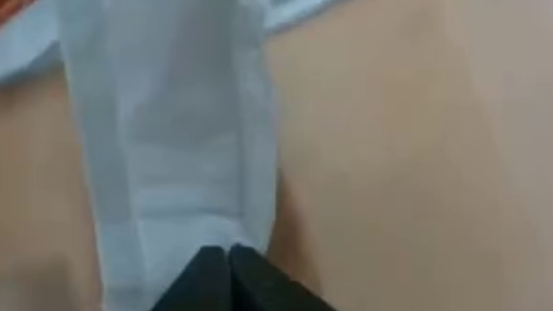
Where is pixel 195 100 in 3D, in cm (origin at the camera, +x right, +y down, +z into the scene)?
(-1.5, -1.0, 11.0)

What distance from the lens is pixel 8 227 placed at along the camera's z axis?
0.107 m

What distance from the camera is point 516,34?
5.56 inches

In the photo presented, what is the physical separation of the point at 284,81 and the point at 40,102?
0.161 ft

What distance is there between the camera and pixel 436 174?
12.8 centimetres

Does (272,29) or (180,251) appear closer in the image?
(180,251)

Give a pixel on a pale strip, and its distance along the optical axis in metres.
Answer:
(167,112), 0.108 metres

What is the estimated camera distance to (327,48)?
13.1 centimetres

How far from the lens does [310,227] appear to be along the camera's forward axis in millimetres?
119

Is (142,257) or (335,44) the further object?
(335,44)

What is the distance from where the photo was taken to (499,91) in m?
0.136

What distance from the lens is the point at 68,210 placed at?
0.361 ft

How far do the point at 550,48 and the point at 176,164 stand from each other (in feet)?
0.281

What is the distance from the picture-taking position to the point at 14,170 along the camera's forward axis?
11.0cm

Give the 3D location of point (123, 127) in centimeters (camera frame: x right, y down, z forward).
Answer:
(-2.7, -0.5, 10.7)

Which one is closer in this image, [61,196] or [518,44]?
[61,196]

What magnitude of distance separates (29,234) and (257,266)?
0.144 feet
